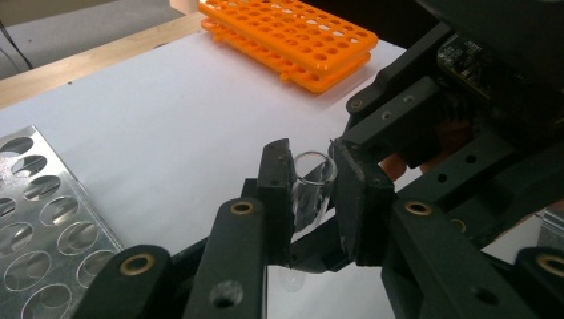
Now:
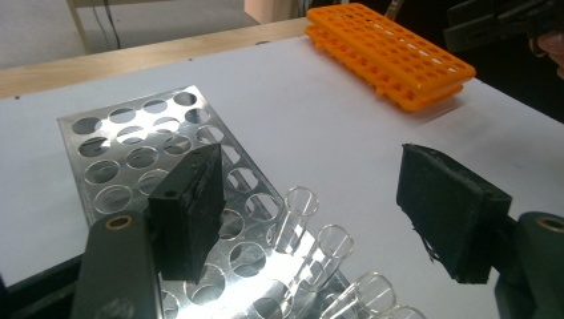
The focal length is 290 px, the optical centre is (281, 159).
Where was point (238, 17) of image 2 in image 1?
[165, 14]
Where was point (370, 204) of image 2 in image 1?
hidden
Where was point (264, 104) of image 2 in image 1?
[157, 118]
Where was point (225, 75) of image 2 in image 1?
[112, 92]
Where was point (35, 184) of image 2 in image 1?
out of view
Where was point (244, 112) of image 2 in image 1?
[134, 132]
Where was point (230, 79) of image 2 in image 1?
[118, 96]
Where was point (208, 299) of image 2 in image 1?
out of view
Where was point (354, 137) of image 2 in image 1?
[259, 134]
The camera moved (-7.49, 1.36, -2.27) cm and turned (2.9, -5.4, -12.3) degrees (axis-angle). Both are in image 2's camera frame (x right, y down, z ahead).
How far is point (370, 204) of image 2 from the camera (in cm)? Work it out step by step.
Same point in image 1: hidden, so can't triangulate
Depth ≈ 27.6 cm
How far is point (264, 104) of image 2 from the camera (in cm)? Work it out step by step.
Same point in image 1: (157, 118)
Lens distortion: small
With the camera's turn undone = (157, 118) rotated by (-2.9, 5.4, 12.3) degrees = (198, 112)
Disparity in x = 198 − 264 = -66 px
Pixels from centre = 198 − 281 = -83 px
Depth = (focal length × move right − pixels from centre × move ahead) / disparity = (290 × (-7.49) − (-83) × (-2.27)) / (-66) = (-2172.1 − 188.41) / (-66) = -2360.51 / (-66) = 35.8 cm
